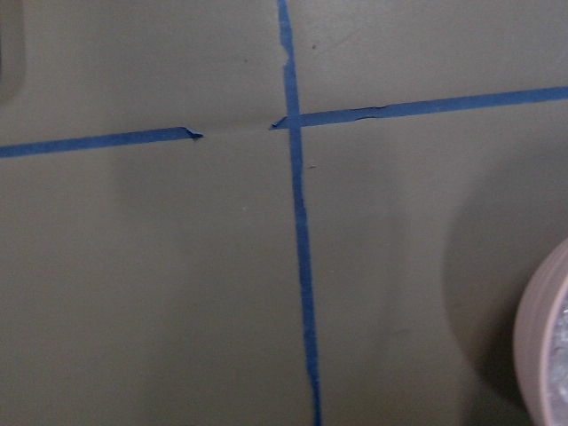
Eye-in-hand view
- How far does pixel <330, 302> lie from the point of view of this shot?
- 31.8 centimeters
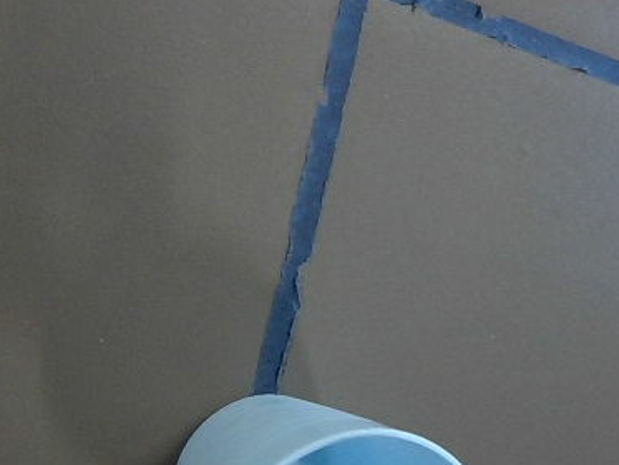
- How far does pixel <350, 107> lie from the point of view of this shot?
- 26.1 centimeters
